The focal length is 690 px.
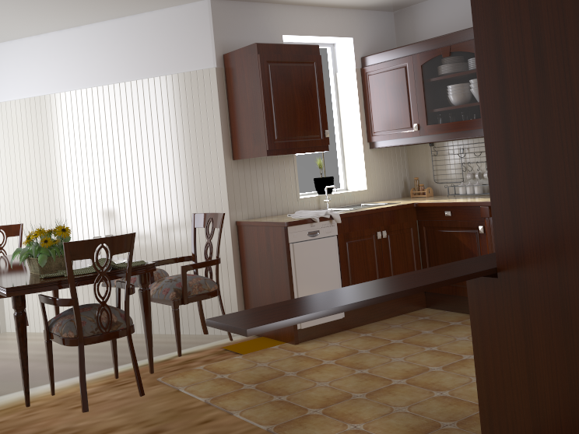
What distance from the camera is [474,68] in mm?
4858

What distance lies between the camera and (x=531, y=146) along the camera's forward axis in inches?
81.3

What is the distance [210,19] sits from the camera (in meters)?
4.89

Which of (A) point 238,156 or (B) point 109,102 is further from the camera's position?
(B) point 109,102

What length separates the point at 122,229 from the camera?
5.32 metres

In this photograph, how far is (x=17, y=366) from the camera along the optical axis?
4680mm

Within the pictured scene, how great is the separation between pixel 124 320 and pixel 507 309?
1.74 m

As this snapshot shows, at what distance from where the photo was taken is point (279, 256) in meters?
4.64

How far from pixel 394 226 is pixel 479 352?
9.42 ft

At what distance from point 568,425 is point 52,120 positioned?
4.55 metres

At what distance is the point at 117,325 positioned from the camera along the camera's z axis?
314cm

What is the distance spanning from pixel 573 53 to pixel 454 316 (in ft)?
11.0

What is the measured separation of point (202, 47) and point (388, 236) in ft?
6.38

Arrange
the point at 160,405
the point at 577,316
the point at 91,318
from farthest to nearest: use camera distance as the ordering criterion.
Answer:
the point at 160,405
the point at 91,318
the point at 577,316

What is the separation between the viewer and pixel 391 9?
5.89 meters

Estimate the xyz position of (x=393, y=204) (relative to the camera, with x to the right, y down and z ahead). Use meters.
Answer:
(0.78, -0.09, 5.21)

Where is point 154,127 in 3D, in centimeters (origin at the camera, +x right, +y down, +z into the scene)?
(-102, -67, 513)

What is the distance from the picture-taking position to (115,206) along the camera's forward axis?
17.5 feet

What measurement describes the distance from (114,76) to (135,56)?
24cm

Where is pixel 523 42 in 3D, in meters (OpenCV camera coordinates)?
(0.69, -0.52, 2.03)

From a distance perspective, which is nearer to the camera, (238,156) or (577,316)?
(577,316)

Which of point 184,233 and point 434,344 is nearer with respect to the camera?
point 434,344

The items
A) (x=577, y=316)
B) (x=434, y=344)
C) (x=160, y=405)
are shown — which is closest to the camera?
(x=577, y=316)
